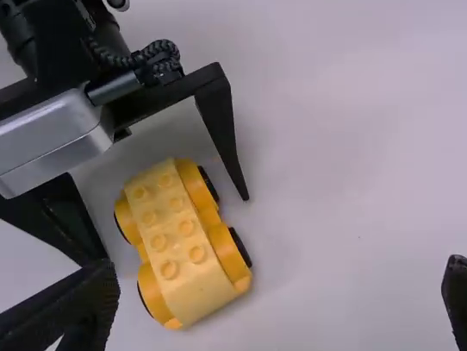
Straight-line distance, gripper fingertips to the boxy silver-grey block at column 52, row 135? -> About 0.094 m
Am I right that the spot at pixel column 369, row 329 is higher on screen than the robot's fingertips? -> No
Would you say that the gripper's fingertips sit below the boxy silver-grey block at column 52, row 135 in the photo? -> Yes
